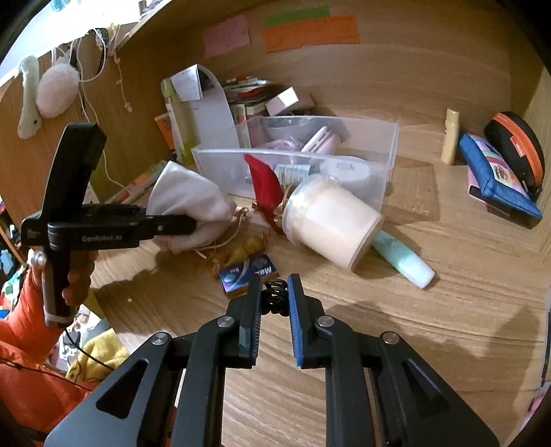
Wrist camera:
[request] Which one's nearer, the pale mint tube seen at <403, 258> or the small black coiled spring seen at <274, 297>?
[reply] small black coiled spring
[request] Say the depth of the light wood-grain desk seen at <430, 309>. Give it in cm. Leave out the unit.
[reply] 12.4
[request] So is the surface at <290, 94> further from the camera than 21 centimeters, would you say? (Y/N)
[reply] Y.
[request] Depth-wise, which is further back, the surface at <138, 341> or the surface at <451, 229>?
[reply] surface at <451, 229>
[request] which of the surface at <359, 256> and the surface at <214, 78> does the camera see from farther away
[reply] surface at <214, 78>
